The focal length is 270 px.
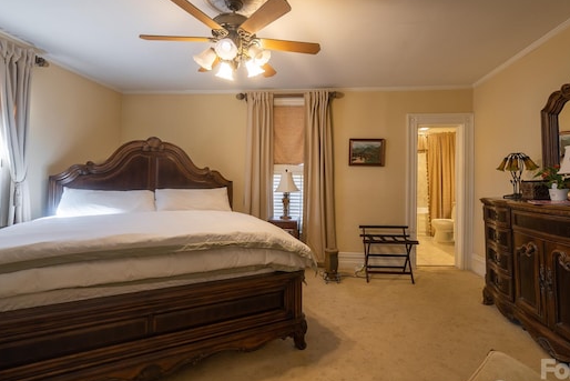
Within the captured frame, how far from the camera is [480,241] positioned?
132 inches

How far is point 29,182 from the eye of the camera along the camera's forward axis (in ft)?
9.99

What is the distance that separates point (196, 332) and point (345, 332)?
115 centimetres

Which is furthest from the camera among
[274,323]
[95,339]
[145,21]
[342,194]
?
[342,194]

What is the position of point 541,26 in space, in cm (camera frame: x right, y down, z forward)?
(219, -140, 217)

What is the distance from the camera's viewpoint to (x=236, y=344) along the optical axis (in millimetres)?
1762

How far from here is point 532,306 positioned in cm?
192

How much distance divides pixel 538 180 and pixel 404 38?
176cm

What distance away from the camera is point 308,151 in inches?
150

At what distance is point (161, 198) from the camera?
11.4 feet

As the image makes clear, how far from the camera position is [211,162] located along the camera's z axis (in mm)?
4136

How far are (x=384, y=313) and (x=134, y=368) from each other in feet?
6.42

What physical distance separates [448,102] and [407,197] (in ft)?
4.61

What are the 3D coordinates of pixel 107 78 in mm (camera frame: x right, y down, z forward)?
(-2332, -1483, 3726)

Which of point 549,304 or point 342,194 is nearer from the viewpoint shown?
point 549,304

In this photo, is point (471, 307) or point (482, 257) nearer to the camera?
point (471, 307)

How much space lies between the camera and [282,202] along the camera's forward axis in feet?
12.9

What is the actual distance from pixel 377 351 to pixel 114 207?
2.99m

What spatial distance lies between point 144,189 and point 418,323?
136 inches

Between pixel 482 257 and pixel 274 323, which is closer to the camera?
pixel 274 323

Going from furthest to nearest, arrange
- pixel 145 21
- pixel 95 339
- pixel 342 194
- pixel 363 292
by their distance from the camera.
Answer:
pixel 342 194 > pixel 363 292 > pixel 145 21 > pixel 95 339

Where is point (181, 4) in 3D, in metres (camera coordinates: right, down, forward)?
(-0.59, -1.07, 1.60)

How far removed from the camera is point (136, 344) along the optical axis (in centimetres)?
156
